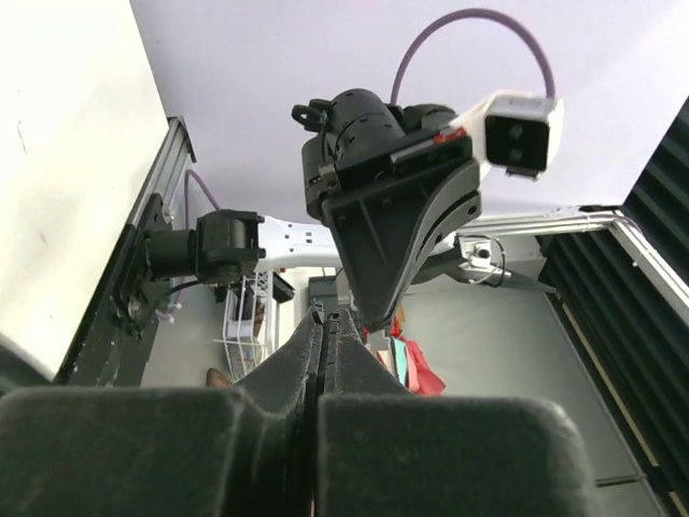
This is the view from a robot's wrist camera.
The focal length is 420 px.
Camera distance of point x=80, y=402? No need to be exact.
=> The camera is 0.03 m from point x=80, y=402.
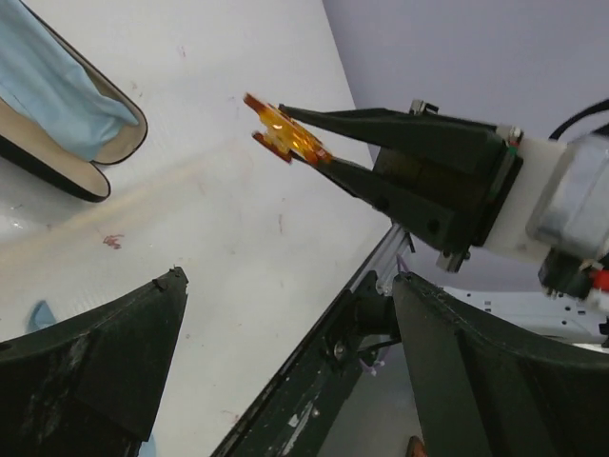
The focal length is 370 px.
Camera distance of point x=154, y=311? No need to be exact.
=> The camera is 0.12 m from point x=154, y=311.
